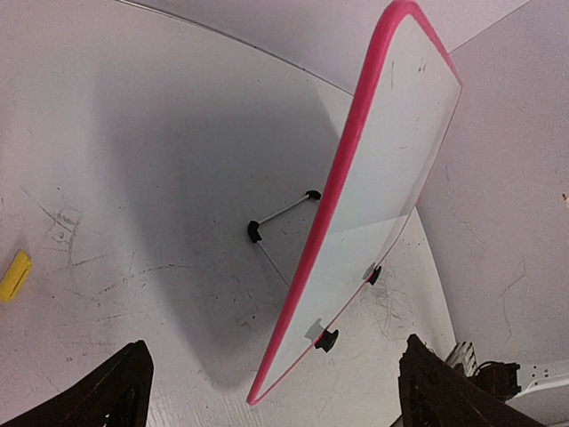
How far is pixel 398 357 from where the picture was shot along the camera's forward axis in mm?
443

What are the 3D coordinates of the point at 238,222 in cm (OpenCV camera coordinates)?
(-4.4, 1.7, 34.4)

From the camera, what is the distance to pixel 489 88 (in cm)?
61.8

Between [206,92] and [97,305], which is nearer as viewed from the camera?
[97,305]

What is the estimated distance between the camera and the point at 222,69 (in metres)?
0.440

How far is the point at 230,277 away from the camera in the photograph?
0.307m

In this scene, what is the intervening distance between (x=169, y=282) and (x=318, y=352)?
7.89 inches

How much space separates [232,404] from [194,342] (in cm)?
7.2

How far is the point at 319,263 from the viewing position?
14.0 cm

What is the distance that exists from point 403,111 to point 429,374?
0.120m

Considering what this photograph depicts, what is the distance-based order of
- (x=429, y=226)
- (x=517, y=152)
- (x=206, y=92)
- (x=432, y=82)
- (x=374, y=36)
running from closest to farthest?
(x=374, y=36)
(x=432, y=82)
(x=206, y=92)
(x=517, y=152)
(x=429, y=226)

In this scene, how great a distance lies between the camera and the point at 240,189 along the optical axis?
366 mm

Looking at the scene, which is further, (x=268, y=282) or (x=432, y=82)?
(x=268, y=282)

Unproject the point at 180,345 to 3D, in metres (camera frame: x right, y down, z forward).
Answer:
(-0.085, 0.122, 0.241)

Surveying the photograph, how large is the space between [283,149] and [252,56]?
0.207 m

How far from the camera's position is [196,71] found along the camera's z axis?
0.398m

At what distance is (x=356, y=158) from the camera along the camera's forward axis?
4.40 inches
